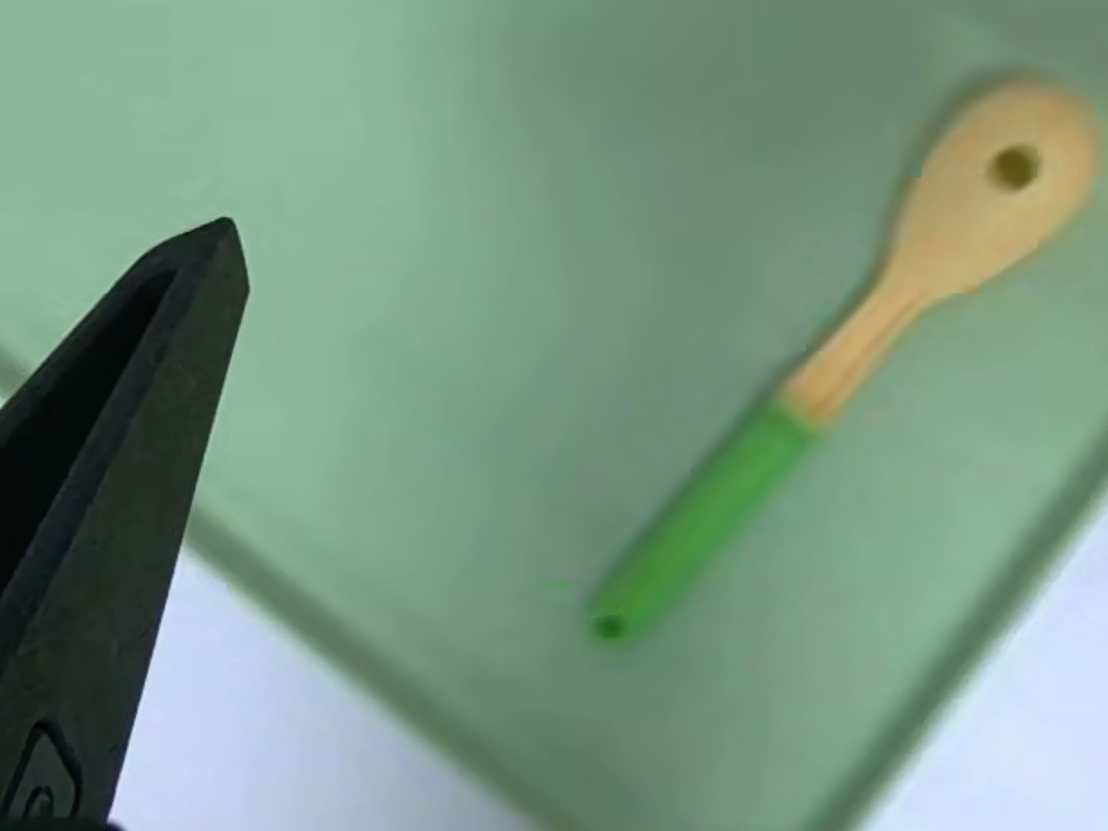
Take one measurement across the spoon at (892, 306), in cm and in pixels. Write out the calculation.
True size ≈ 17.4 cm
Opposite edges: (601, 640), (1075, 98)
Size in pixels = √((1075 - 601)² + (640 - 98)²) = 720 px
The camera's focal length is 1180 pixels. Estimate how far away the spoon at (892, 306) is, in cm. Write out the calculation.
Depth = focal length · true size / size in pixels = 1180 · 17.4 / 720 = 28.5 cm
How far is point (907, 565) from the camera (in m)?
0.289
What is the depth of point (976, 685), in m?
0.288
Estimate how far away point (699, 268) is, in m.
0.301
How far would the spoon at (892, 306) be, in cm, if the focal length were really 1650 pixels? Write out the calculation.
Depth = focal length · true size / size in pixels = 1650 · 17.4 / 720 = 39.9 cm
